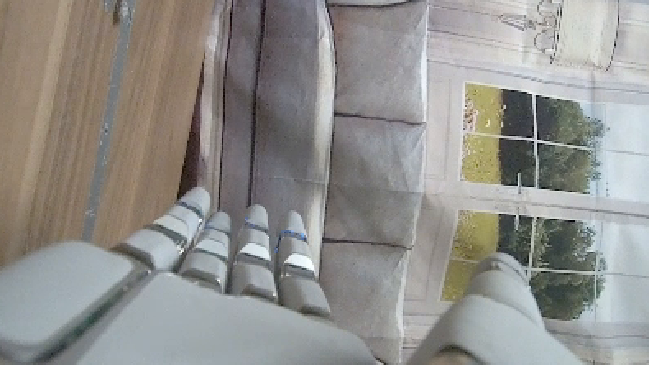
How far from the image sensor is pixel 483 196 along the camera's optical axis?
58.7cm

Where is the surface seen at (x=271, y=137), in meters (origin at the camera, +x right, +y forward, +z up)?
(-0.083, 0.581, 0.063)

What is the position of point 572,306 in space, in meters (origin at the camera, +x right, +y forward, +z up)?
(0.416, 0.598, -0.194)

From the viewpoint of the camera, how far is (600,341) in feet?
1.990

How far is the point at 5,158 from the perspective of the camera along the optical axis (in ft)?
0.635

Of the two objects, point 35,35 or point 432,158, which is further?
point 432,158

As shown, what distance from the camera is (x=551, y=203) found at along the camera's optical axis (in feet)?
1.968

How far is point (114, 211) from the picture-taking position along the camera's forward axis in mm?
342

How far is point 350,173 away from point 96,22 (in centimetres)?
38.8

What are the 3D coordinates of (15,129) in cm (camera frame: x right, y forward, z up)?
(-16.4, 19.7, 2.5)

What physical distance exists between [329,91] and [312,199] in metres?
0.159

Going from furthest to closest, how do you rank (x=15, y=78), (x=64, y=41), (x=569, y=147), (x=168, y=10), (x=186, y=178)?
(x=569, y=147) → (x=186, y=178) → (x=168, y=10) → (x=64, y=41) → (x=15, y=78)

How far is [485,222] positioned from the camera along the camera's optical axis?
0.584m

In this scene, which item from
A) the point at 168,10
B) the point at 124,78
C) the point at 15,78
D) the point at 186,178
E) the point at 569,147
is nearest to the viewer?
the point at 15,78

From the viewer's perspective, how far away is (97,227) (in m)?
0.312

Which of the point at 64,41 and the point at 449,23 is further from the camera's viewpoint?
the point at 449,23

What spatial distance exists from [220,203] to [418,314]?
37.3cm

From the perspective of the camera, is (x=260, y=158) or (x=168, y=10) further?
(x=260, y=158)

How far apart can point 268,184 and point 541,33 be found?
1.702ft

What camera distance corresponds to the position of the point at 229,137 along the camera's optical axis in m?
0.577

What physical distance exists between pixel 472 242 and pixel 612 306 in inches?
10.98

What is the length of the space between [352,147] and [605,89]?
0.460 metres

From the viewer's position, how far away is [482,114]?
60.6cm
